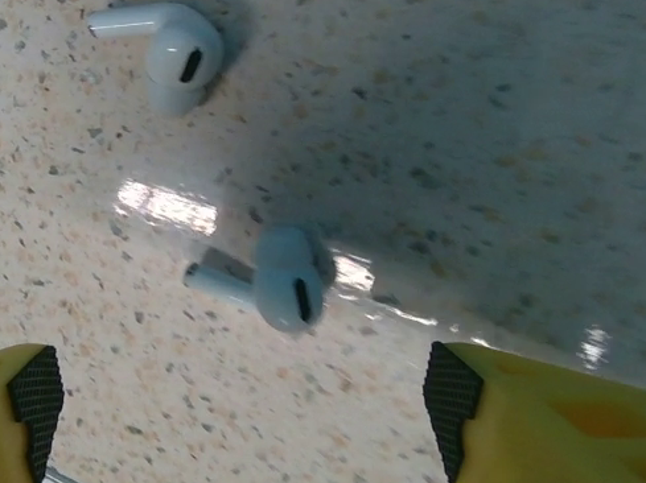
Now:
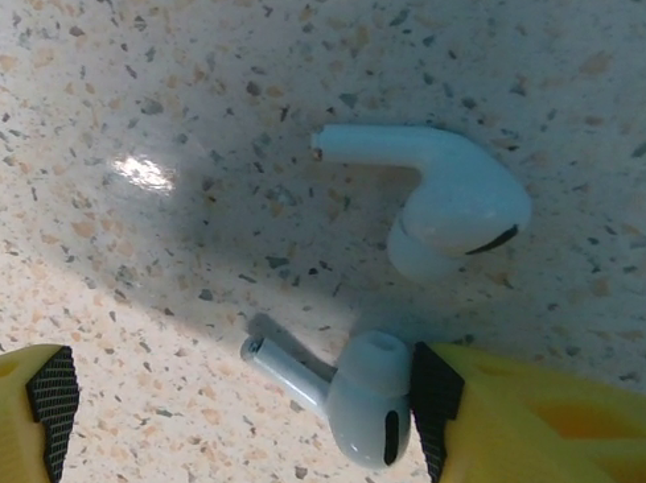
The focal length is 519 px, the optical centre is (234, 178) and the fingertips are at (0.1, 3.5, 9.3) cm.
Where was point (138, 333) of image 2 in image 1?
[12, 213]
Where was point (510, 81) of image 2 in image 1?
out of view
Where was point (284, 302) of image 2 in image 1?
[104, 165]
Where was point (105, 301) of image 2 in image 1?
out of view
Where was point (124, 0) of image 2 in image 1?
out of view
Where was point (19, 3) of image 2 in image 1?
out of view
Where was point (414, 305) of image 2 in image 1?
[187, 150]
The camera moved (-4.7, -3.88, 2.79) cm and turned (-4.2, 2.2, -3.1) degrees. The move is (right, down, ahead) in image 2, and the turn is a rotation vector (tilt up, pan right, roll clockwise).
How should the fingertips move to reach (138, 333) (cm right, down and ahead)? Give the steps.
Same point in image 1: (12, 213)
Lens distortion: small
With the camera's turn undone = (12, 213) rotated by (4.2, -2.2, 3.1) degrees = (-12, 162)
Disparity in y = 162 - 333 = -171 px
Pixels from centre = 162 - 178 = -16 px
Depth = (focal length × move down - pixels from centre × move ahead) / disparity = (519 × (-3.88) - (-16) × 2.79) / (-171) = (-2013.72 - (-44.64)) / (-171) = -1969.08 / (-171) = 11.5 cm
Right of the camera = (x - centre x) × depth / focal length = (138 - 234) × 11.5 / 519 = -2.1 cm
Down from the camera = (y - centre y) × depth / focal length = (333 - 178) × 11.5 / 519 = 3.4 cm
From the fingertips = (right, down, depth) - fingertips = (-2.1, 3.4, 11.5) - (0.1, 3.5, 9.3) = (-2.2, -0.1, 2.2) cm
Would the fingertips close on that exact spot? no
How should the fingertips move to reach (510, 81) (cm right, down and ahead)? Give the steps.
Same point in image 1: out of view, so can't triangulate
Estimated depth ≈ 7.7 cm
Right of the camera = (x - centre x) × depth / focal length = (510 - 234) × 7.7 / 519 = 4.1 cm
Down from the camera = (y - centre y) × depth / focal length = (81 - 178) × 7.7 / 519 = -1.4 cm
From the fingertips = (right, down, depth) - fingertips = (4.1, -1.4, 7.7) - (0.1, 3.5, 9.3) = (4.0, -4.9, -1.6) cm
Would the fingertips close on that exact spot? no
